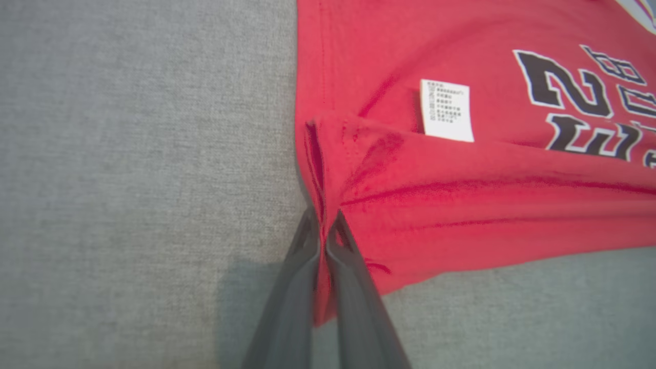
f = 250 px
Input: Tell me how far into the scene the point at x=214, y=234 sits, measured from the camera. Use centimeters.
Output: 9.8 centimeters or so.
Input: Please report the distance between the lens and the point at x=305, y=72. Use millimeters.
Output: Somewhere near 122 millimeters.
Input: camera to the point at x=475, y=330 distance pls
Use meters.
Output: I'd say 0.115 meters.
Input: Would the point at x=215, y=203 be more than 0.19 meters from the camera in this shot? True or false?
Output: false
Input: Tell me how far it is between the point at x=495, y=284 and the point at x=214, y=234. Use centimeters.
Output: Just about 13.3 centimeters.
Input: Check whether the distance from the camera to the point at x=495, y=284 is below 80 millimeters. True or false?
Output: false
